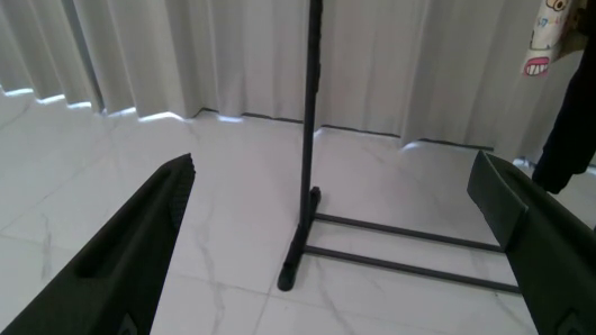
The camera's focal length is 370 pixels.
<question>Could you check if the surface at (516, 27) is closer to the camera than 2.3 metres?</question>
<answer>Yes.</answer>
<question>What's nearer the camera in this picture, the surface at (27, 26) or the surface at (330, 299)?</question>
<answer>The surface at (330, 299).</answer>
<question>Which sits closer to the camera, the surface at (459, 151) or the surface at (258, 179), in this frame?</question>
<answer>The surface at (258, 179).</answer>
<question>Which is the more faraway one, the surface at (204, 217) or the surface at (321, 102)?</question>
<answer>The surface at (321, 102).</answer>
